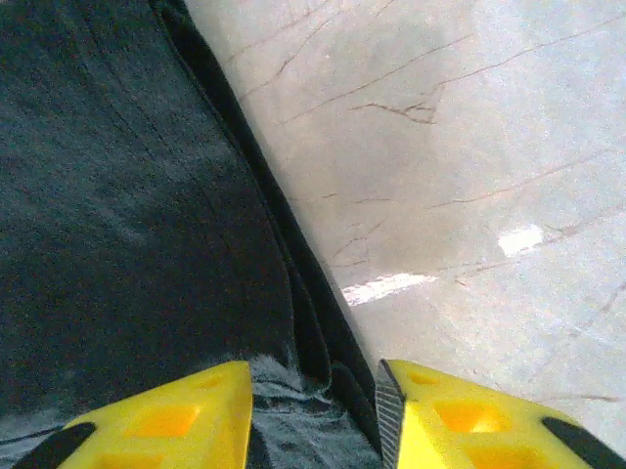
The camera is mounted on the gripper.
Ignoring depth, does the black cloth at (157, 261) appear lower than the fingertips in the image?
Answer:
no
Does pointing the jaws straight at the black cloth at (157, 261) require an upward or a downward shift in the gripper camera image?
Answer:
up
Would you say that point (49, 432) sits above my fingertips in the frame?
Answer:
no
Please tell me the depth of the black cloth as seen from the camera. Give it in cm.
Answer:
~12.3 centimetres
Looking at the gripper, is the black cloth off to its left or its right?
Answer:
left
